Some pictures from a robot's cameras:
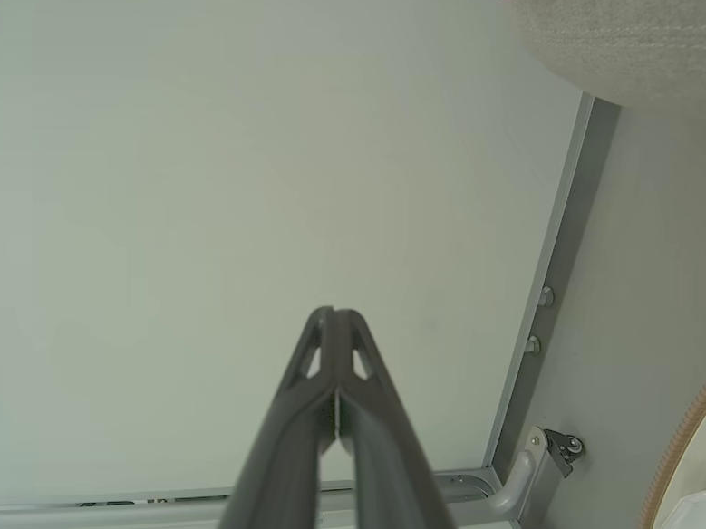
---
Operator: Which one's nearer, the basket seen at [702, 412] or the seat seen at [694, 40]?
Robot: The seat is closer to the camera.
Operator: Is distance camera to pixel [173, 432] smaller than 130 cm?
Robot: yes
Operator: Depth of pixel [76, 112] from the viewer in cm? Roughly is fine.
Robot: Roughly 55 cm.
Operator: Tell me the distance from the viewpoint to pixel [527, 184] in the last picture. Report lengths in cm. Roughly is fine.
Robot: Around 68 cm.
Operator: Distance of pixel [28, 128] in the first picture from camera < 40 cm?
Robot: no
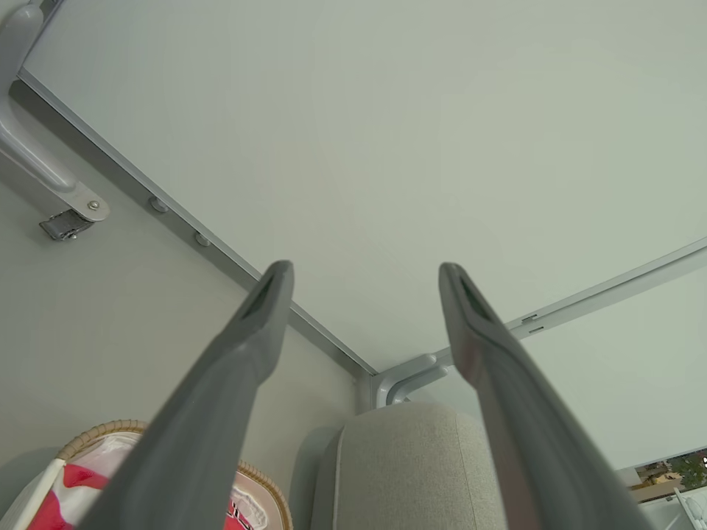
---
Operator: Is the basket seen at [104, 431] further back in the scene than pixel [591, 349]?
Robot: no
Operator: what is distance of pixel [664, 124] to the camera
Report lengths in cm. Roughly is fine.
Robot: About 53 cm from the camera.
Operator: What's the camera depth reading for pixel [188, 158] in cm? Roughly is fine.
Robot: The depth is 58 cm.
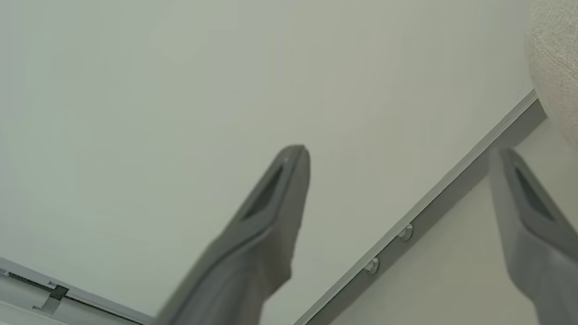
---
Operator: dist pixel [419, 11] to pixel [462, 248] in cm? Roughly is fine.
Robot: Looks like 40 cm.
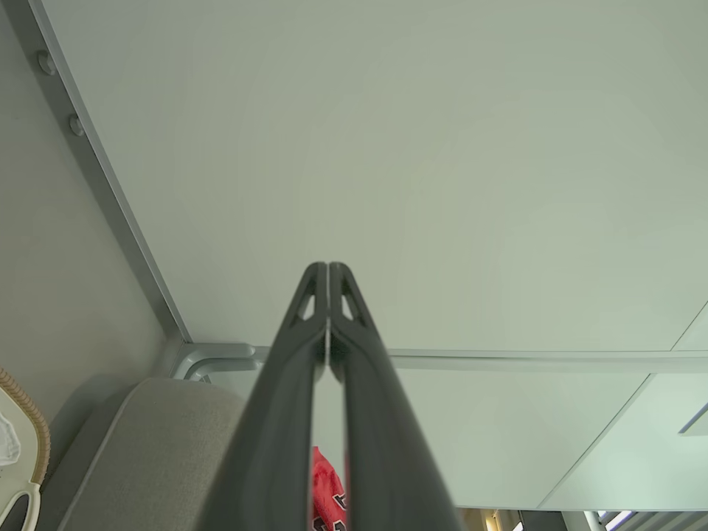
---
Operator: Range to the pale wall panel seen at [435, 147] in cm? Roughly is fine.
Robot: 55 cm, roughly.
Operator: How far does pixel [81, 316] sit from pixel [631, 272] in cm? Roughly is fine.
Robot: Close to 102 cm.
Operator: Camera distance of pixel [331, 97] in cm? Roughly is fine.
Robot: Around 51 cm.
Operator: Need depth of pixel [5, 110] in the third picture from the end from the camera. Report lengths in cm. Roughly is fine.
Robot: Its depth is about 42 cm.
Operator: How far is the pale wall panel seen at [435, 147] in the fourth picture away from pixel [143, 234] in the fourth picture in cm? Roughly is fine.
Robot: Roughly 56 cm.
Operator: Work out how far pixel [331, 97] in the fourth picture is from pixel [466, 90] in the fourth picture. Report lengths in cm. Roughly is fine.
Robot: Just about 19 cm.
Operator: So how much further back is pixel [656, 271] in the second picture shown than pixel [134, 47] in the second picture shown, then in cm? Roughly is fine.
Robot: 25 cm, approximately.
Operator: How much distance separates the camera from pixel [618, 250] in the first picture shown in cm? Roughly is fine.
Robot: Pixel [618, 250] in the first picture shown sits about 67 cm away.
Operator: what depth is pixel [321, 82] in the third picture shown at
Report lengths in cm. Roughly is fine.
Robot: It's about 67 cm away.
